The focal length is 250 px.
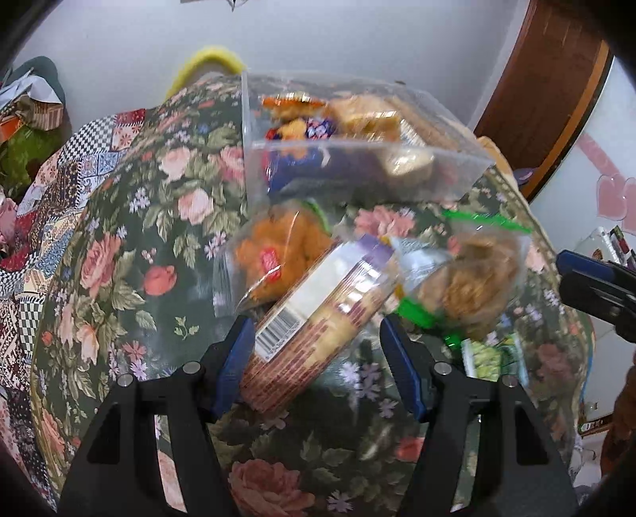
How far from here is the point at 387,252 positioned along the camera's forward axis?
0.441 ft

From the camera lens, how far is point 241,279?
0.436ft

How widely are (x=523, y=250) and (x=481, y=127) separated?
2226 millimetres

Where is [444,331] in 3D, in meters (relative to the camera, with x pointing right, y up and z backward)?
(0.084, -0.050, -0.142)

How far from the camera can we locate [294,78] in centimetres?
21.8

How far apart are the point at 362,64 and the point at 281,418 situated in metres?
1.577

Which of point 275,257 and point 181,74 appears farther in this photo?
point 181,74

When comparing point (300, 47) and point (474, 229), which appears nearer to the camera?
point (474, 229)

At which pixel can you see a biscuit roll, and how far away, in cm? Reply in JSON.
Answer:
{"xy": [318, 313], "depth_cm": 12.0}

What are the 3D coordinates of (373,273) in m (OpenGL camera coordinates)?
(0.029, -0.009, -0.126)

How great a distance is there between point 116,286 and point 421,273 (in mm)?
221

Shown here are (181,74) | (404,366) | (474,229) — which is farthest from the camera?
(181,74)

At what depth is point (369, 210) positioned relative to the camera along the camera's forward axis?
0.210m

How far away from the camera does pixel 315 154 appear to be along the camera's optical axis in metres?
0.150

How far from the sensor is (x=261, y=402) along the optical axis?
0.364 feet

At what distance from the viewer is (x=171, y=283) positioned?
0.503 ft

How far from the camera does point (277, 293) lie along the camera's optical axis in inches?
5.36

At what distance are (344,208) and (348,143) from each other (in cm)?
6.7
